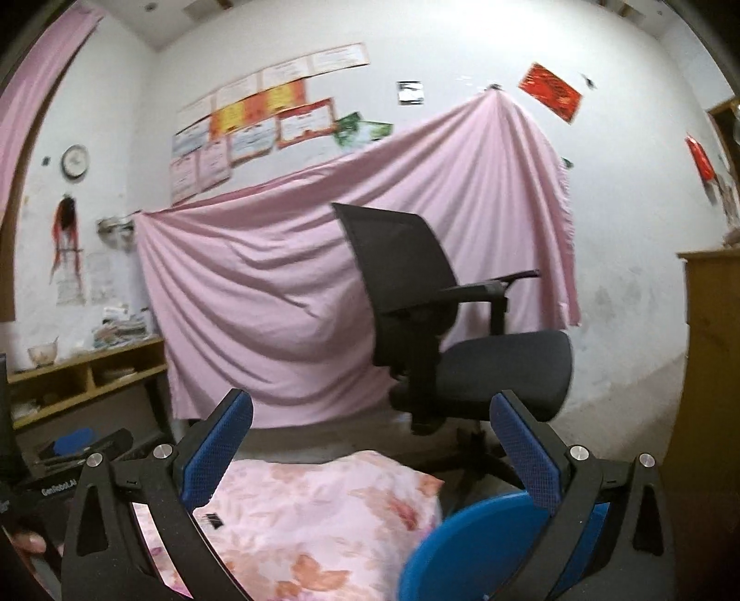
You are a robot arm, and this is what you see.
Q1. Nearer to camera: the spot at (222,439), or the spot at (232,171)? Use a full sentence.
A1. Between the spot at (222,439) and the spot at (232,171), the one closer to the camera is the spot at (222,439).

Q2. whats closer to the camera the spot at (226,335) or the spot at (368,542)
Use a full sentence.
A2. Between the spot at (368,542) and the spot at (226,335), the nearer to the camera turns out to be the spot at (368,542).

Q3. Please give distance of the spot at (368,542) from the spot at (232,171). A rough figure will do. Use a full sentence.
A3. As the crow flies, the spot at (368,542) to the spot at (232,171) is 55 in.

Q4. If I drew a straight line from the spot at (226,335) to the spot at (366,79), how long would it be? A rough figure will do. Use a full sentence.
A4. In the real scene, the spot at (226,335) and the spot at (366,79) are separated by 52 in, point to point.

